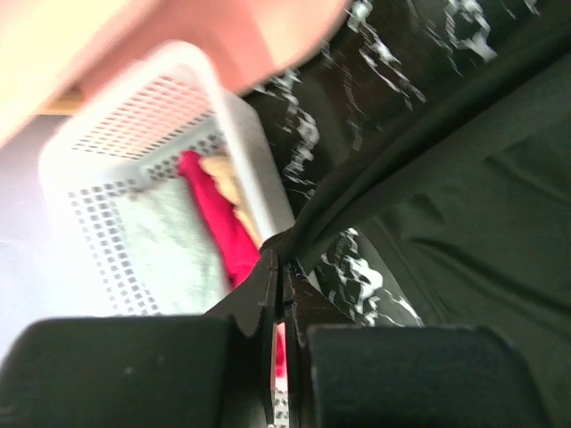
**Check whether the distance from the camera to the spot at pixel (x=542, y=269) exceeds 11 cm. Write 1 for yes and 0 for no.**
1

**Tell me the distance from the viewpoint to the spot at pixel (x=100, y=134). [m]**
0.35 m

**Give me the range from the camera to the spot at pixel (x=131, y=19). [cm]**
17 cm

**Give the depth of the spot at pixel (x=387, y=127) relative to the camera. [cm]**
29 cm

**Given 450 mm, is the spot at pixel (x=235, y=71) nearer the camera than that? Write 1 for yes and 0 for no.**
1

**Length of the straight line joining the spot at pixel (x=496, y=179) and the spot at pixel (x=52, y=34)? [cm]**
30 cm

